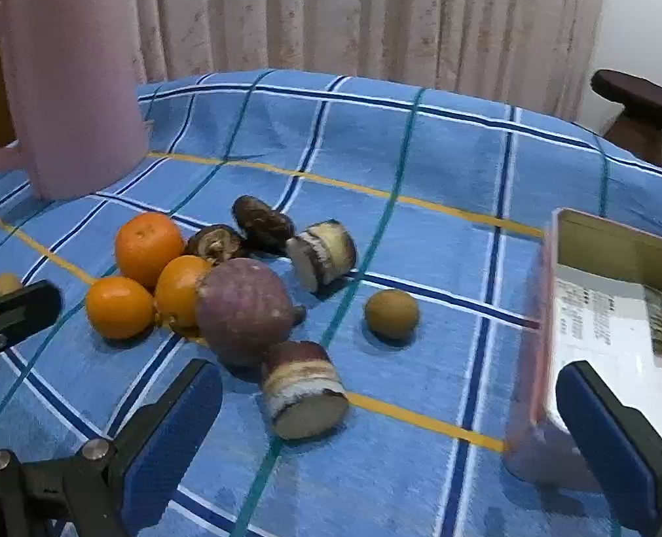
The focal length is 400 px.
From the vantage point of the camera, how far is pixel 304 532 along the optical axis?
0.132m

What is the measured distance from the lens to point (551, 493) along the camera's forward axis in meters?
0.132

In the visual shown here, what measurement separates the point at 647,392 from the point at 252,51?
1031mm

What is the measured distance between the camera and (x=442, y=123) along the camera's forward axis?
284 millimetres

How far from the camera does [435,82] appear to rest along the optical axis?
1.217 meters

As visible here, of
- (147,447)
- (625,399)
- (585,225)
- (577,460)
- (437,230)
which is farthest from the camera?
(437,230)

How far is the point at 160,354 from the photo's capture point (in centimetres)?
19.7

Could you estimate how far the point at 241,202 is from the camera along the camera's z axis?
0.241 metres

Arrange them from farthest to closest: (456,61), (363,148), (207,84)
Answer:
1. (456,61)
2. (207,84)
3. (363,148)

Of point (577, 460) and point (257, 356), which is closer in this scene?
point (577, 460)

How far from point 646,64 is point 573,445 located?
2.435 metres

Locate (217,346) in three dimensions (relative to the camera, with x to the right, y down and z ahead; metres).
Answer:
(-0.052, 0.035, 0.174)

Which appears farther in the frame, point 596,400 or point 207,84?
point 207,84

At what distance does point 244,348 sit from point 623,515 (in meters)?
0.152

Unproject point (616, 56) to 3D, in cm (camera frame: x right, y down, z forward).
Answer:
(157.9, -120.6, 161.0)

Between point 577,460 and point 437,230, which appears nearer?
point 577,460

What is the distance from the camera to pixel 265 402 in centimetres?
15.6

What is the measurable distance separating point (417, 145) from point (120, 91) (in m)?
0.273

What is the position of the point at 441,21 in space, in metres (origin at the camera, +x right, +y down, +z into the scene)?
(0.343, -0.827, 1.121)

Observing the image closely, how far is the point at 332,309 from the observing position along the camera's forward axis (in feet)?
0.722

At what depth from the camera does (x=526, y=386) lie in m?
0.149

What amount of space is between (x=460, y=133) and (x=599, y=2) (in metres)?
2.231

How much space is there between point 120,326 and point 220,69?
90.8 cm
